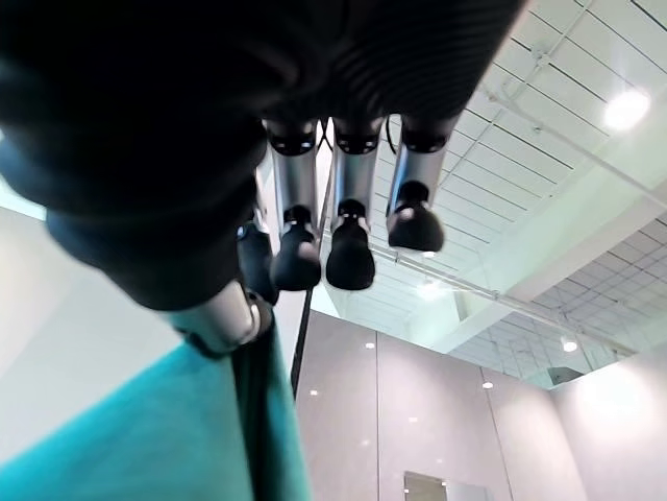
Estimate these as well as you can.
Prompt: Quick one: depth of the surface at 416,130 (cm)? Round it.
Response: 11 centimeters

Prompt: Quick one: depth of the surface at 600,140 (cm)? Round it.
Response: 173 centimeters

Prompt: Quick one: depth of the surface at 33,159 (cm)? Round it.
Response: 5 centimeters

Prompt: Quick one: depth of the surface at 485,46 (cm)? Round it.
Response: 6 centimeters

Prompt: Quick one: depth of the surface at 329,64 (cm)? Round it.
Response: 6 centimeters

